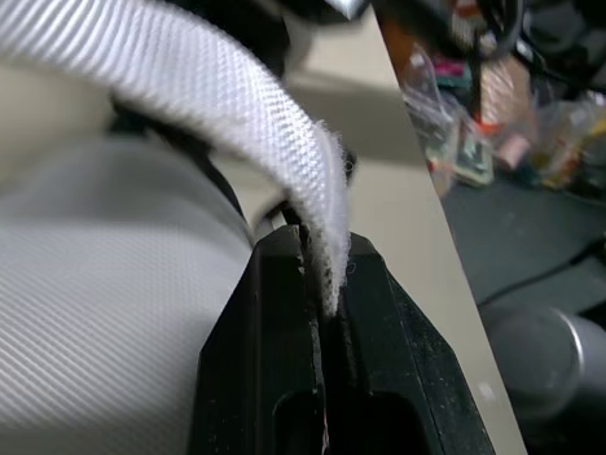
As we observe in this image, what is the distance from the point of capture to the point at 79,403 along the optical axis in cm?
7.6

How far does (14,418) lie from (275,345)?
0.044 m

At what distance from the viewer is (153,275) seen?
0.330 ft

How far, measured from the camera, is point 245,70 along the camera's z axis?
0.200ft

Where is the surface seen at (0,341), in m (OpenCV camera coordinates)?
(-0.050, 0.019, 0.080)

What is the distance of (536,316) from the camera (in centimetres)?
36.3

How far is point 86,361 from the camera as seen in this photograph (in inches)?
3.15

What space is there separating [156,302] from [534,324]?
1.078 ft

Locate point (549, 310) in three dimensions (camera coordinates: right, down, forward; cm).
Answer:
(16.8, 5.6, 36.4)

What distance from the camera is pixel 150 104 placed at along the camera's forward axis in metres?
0.055

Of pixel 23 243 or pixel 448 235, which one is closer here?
pixel 23 243

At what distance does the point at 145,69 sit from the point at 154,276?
0.180ft

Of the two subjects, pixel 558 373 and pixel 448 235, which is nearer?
pixel 448 235

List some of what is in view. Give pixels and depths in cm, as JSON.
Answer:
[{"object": "white webbing strap", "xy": [170, 58], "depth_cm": 5.6}]

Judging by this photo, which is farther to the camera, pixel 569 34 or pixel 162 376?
pixel 569 34

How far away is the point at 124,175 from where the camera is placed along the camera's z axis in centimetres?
12.5

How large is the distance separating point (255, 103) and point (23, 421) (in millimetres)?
59

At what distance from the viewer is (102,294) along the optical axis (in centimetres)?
9.2
